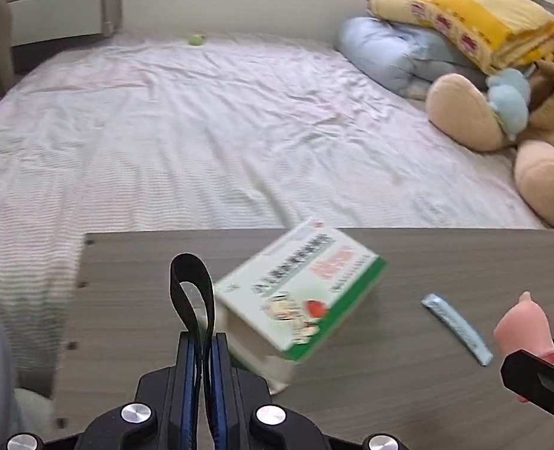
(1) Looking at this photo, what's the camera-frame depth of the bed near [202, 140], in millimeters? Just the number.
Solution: 645
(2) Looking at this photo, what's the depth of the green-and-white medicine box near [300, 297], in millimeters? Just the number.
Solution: 244
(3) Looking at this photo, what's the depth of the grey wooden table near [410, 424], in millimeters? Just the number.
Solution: 214
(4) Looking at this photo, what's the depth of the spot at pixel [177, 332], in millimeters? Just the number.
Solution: 239
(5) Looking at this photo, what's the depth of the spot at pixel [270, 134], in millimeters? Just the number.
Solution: 705
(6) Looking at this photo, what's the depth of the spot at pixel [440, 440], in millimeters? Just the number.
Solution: 206
